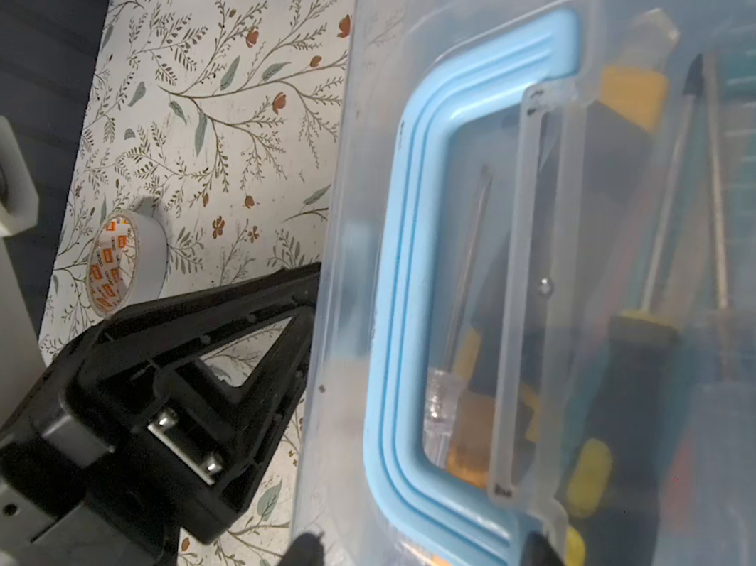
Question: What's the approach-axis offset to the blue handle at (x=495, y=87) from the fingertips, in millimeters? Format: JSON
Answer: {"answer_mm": 72}

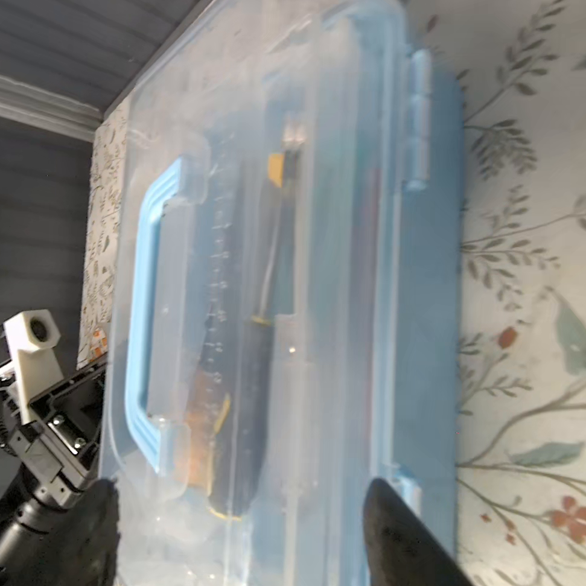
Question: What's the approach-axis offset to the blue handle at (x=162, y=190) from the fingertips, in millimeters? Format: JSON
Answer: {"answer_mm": 130}

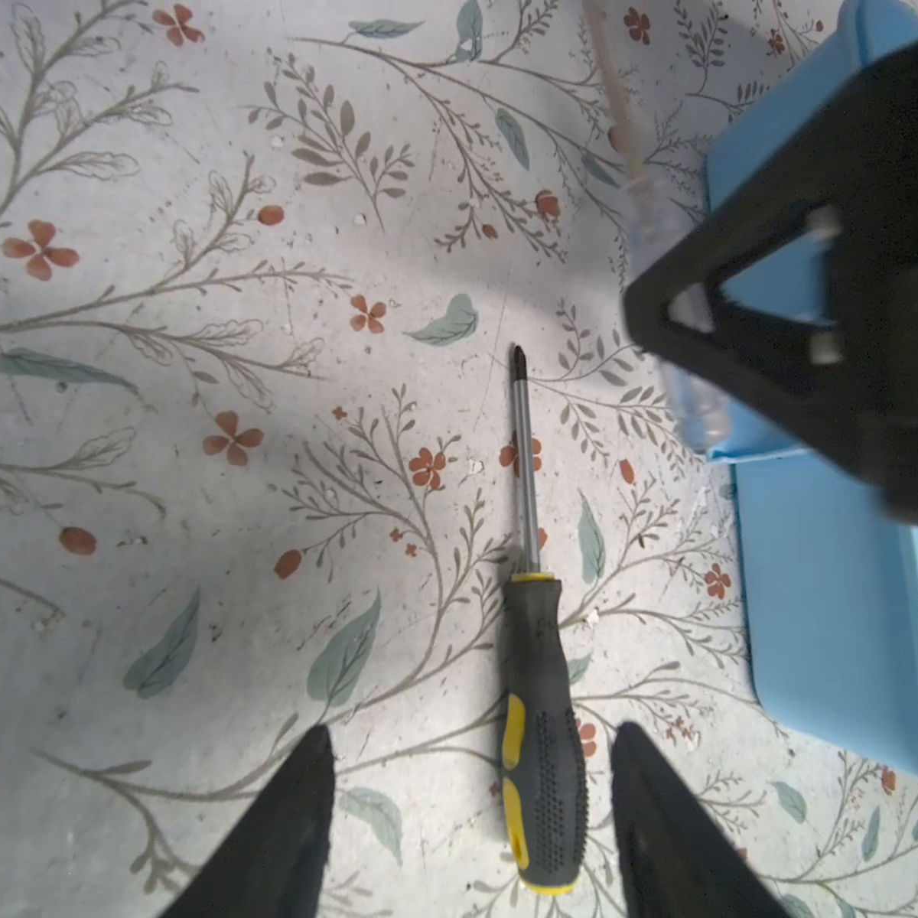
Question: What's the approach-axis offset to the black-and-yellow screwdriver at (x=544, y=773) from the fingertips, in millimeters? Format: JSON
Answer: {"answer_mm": 33}

